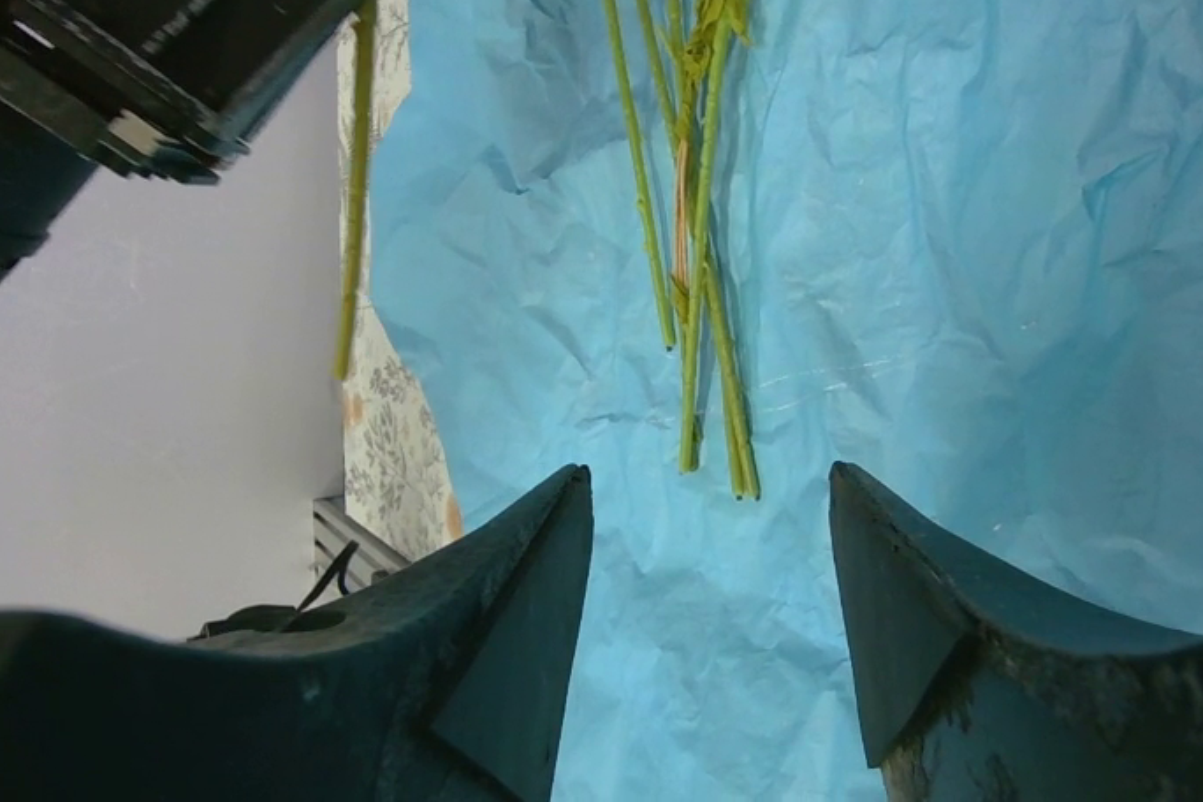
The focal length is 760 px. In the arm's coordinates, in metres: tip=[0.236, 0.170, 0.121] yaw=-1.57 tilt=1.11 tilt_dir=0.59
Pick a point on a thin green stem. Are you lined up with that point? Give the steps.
Thin green stem: pixel (653, 240)
Spot straight below the gripper: (988, 441)
Offset right in the picture ≈ -0.150 m
Offset up in the picture ≈ 0.075 m
Picture right, in the arm's axes = (cos(yaw), sin(yaw)) = (cos(-1.57), sin(-1.57)) = (0.001, -1.000)
Picture up, in the arm's axes = (-sin(yaw), cos(yaw)) = (1.000, 0.001)
Move = offset right × picture right + offset up × picture up = -0.150 × (0.001, -1.000) + 0.075 × (1.000, 0.001) = (0.075, 0.150) m
Target = tip + move = (0.236, 0.170) + (0.075, 0.150) = (0.311, 0.320) m
Distance to move = √(0.075² + 0.150²) = 0.168 m
Lined up (within 0.02 m)? 0.168 ≥ 0.02, so no
